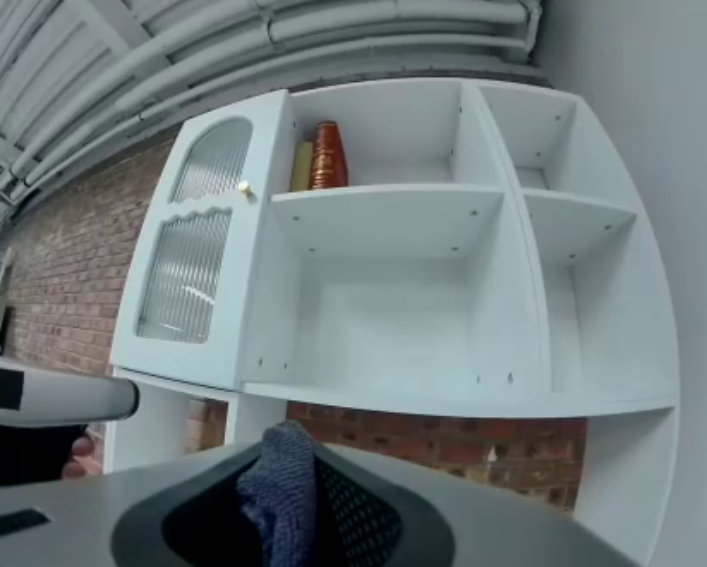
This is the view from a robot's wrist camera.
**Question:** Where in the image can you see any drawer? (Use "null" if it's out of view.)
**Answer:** null

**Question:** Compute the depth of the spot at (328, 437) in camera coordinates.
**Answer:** About 54.9 centimeters.

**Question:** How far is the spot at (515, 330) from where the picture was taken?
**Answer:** About 36.5 centimeters.

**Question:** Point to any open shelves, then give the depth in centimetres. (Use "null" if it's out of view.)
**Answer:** (433, 382), 52.8 centimeters

